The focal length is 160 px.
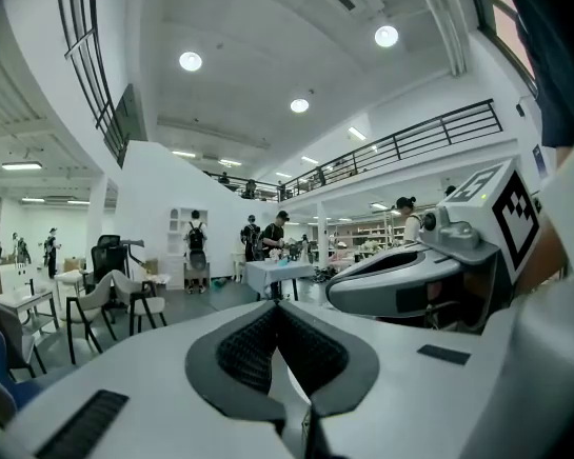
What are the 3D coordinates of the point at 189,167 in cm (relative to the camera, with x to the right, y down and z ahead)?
(-266.9, -168.8, 372.4)

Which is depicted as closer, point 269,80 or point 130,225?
point 130,225

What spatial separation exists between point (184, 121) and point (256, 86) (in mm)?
3459

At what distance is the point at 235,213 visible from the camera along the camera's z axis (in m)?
4.54

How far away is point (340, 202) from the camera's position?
5575 millimetres

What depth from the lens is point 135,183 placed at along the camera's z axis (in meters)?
2.83

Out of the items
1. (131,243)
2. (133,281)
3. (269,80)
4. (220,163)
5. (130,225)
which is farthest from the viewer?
(220,163)

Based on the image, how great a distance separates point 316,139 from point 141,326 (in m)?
7.51

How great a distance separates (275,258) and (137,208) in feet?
11.39

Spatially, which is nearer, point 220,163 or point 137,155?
point 137,155

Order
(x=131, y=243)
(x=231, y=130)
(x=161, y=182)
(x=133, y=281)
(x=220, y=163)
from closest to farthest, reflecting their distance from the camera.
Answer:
(x=133, y=281) → (x=131, y=243) → (x=161, y=182) → (x=231, y=130) → (x=220, y=163)

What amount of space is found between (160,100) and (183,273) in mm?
6123

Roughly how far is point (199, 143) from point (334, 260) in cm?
813.3

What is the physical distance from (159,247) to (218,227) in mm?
1600

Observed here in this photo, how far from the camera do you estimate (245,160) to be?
28.472 feet

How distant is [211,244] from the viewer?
12.938 feet

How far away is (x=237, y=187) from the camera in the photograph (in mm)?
6487

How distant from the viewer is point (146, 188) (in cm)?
300.4

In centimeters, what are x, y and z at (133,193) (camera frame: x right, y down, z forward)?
(-367.8, -84.9, 279.8)

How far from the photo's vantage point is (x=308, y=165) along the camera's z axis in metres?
9.00

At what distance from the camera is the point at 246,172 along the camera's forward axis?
9.59m

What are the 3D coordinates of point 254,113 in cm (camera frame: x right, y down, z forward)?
(-122.0, -457.7, 529.3)

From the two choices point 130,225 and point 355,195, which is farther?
point 355,195
